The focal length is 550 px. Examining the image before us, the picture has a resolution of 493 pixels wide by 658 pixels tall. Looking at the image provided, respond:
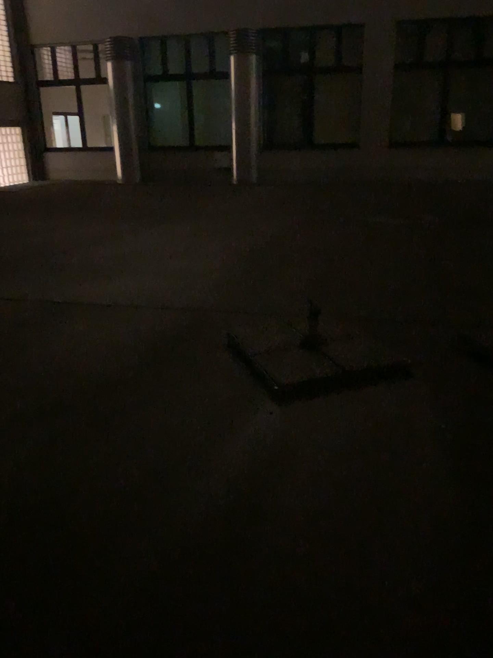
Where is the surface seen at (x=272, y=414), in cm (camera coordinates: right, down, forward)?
(14, 47, 280)

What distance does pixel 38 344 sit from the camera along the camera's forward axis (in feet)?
12.2

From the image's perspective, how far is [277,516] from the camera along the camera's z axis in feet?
6.83

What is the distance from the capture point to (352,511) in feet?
6.89

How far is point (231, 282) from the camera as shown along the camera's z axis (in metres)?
4.93

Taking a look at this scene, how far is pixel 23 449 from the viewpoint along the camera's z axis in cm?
256

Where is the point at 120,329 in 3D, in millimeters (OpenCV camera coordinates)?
(-899, 52, 3932)

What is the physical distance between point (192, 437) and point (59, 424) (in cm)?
70

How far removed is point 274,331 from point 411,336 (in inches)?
36.4

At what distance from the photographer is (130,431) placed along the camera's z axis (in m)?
2.68

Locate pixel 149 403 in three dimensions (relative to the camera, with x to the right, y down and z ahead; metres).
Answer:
(-0.52, 0.44, 2.93)

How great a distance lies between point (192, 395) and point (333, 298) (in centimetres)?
187

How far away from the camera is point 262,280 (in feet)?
16.3

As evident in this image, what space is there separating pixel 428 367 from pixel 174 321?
1827mm

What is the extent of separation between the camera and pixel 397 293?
4.58m

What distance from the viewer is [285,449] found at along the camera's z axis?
250 cm
